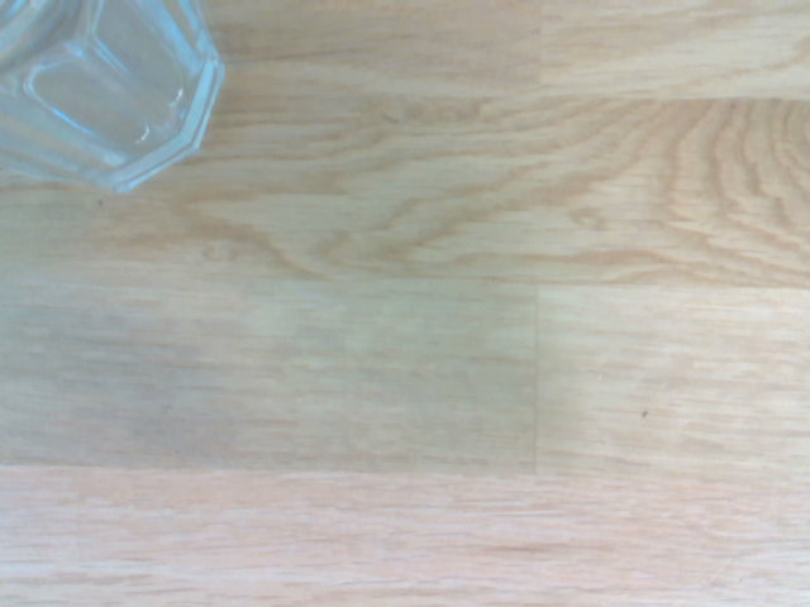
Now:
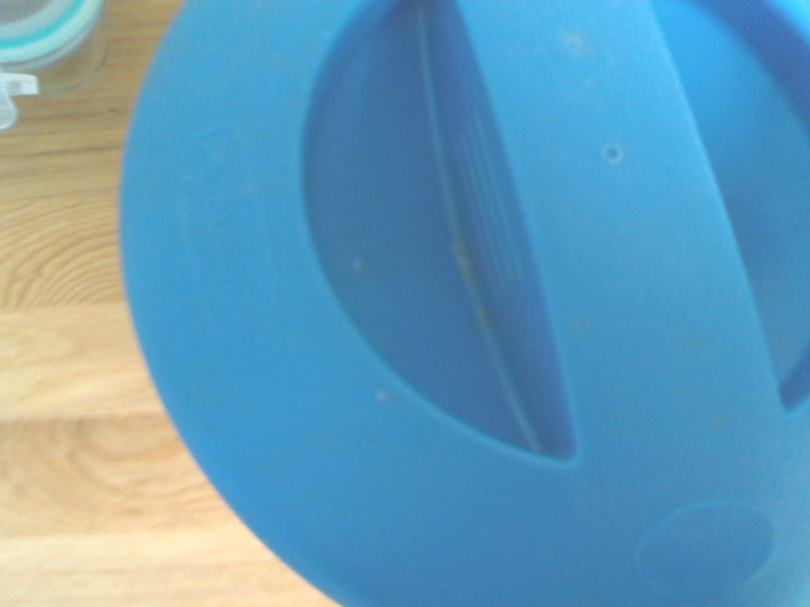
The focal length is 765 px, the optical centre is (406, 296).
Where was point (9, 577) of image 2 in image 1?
[755, 360]
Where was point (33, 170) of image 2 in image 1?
out of view
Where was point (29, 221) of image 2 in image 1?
out of view
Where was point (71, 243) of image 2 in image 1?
out of view
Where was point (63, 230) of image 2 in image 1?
out of view
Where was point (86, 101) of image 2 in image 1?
out of view
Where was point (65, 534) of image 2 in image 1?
out of view
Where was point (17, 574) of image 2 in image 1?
[768, 357]
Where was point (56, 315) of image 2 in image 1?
out of view
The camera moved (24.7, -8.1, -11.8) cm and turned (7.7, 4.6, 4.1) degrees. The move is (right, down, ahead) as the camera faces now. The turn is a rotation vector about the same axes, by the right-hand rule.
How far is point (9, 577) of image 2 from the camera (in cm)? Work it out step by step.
In image 1: (755, 360)
Lens distortion: small
Without the rotation = (755, 360) rotated by (-7.7, -4.6, -4.1) degrees = (696, 439)
Disparity in x = 696 - 9 = 687 px
Pixels from centre = 696 - 406 = 290 px
Depth = (focal length * move right - pixels from centre * move ahead) / disparity = (765 * 24.7 - 290 * (-11.8)) / 687 = (18895.5 - (-3422)) / 687 = 22317.5 / 687 = 32.5 cm
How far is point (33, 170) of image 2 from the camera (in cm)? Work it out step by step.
In image 1: out of view, so can't triangulate
Estimated depth ≈ 36.0 cm
